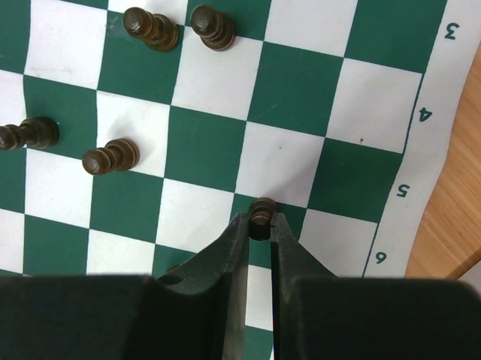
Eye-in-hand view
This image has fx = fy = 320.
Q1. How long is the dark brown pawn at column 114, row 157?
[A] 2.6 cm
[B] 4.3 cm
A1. A

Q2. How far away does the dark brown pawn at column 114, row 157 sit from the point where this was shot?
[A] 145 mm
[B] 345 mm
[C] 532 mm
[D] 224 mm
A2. A

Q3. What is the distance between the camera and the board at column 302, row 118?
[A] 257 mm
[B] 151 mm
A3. B

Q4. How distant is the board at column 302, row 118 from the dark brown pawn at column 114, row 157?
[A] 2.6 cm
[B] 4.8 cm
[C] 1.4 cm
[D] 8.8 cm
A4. D

